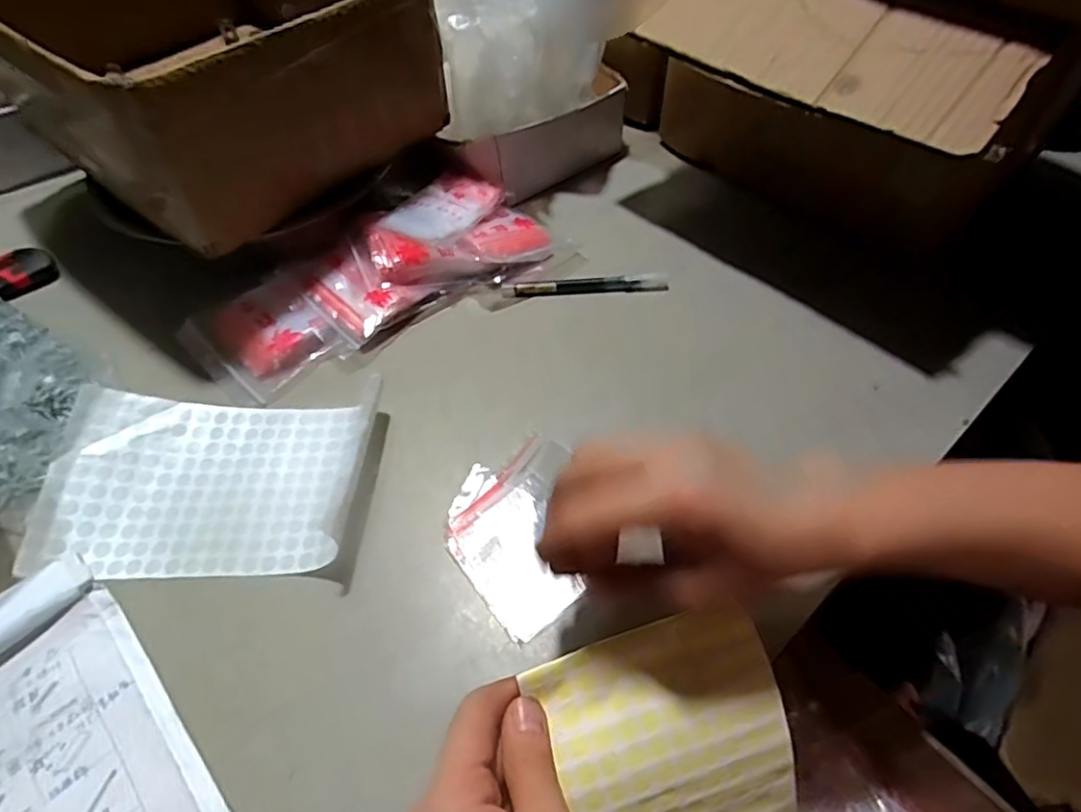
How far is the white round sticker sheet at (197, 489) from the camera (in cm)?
39.7
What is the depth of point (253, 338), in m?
0.456
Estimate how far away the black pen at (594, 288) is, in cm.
51.1
